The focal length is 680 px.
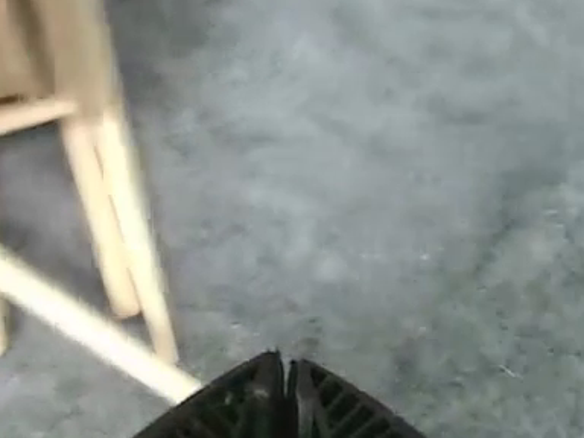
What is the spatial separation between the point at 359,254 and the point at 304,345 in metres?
0.025

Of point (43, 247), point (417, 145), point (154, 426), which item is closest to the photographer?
point (154, 426)

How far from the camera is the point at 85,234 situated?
5.79 inches

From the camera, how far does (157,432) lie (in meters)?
0.104

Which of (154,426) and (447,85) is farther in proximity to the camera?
(447,85)

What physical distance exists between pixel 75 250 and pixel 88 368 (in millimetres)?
25

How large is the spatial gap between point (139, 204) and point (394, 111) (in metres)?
0.064

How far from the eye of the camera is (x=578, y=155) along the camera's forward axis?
171 millimetres

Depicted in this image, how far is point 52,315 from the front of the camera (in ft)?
0.450

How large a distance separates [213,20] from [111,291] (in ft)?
0.216

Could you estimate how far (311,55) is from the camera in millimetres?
166

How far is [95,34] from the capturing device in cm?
15.3

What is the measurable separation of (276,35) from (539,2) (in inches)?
2.75

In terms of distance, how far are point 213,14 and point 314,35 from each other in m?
0.024

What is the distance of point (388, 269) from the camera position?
0.157m

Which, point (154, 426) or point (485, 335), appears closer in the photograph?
point (154, 426)

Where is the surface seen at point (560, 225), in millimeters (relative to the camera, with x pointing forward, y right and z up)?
(166, 66, -2)

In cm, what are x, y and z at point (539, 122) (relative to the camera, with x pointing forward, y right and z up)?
(17.1, 6.2, 2.4)

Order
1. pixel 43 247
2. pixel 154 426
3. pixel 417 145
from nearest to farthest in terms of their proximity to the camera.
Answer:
pixel 154 426 → pixel 43 247 → pixel 417 145

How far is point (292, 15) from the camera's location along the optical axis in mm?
167

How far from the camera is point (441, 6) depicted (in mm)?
174

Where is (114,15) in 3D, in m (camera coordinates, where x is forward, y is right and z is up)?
(0.158, -0.039, 0.044)

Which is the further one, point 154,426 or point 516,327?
point 516,327
